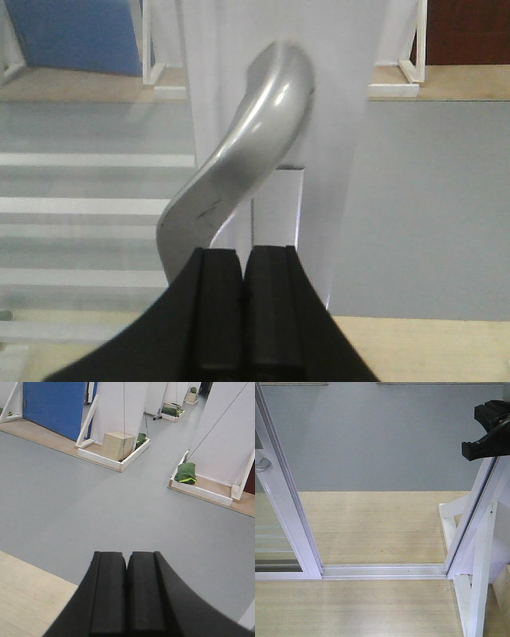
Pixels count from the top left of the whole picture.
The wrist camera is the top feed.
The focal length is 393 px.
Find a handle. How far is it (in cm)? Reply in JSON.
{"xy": [248, 159], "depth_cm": 15.4}
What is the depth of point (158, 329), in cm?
7.6
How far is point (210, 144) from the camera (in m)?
0.216
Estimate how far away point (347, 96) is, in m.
0.184
